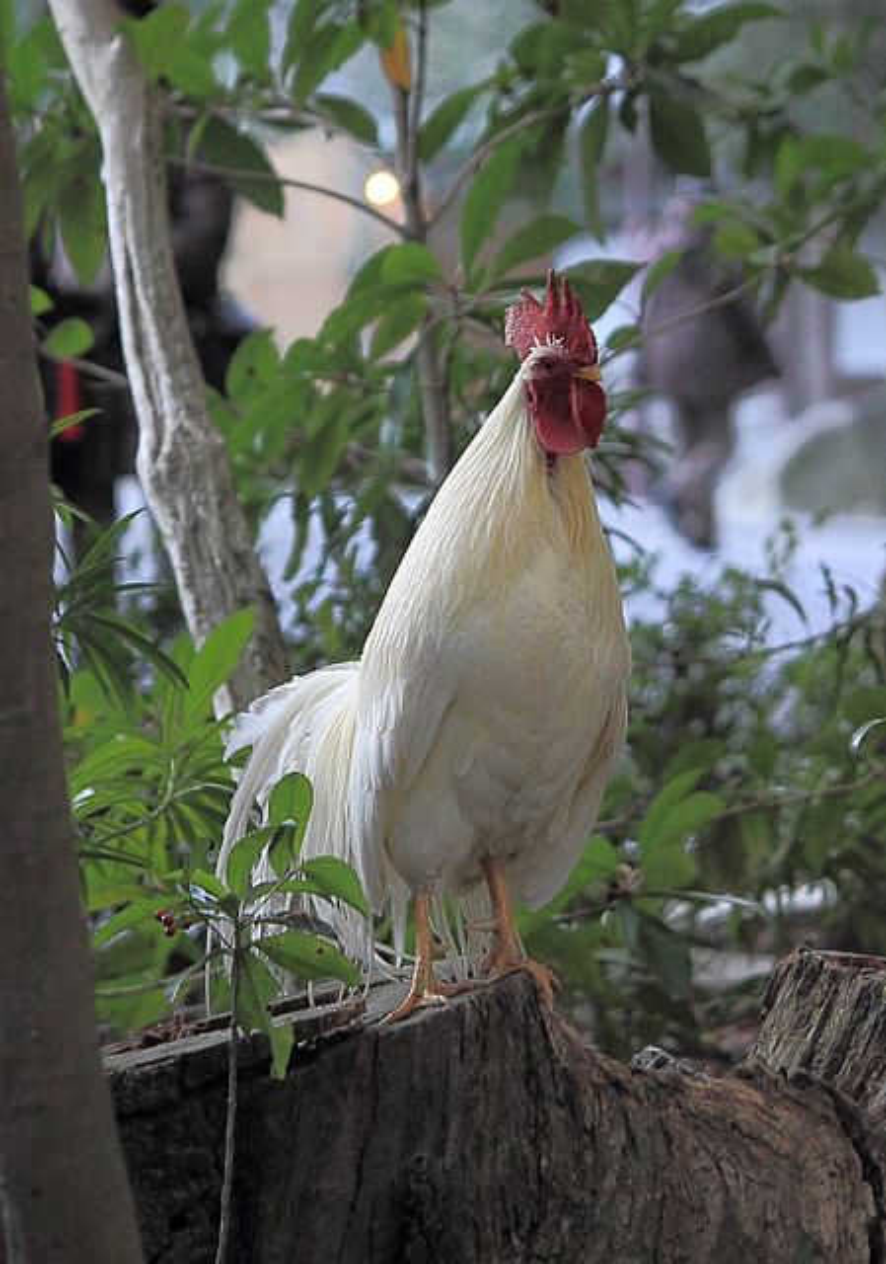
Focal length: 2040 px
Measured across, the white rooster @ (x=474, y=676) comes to 21.5 cm.
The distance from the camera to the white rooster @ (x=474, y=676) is 121.9 cm.
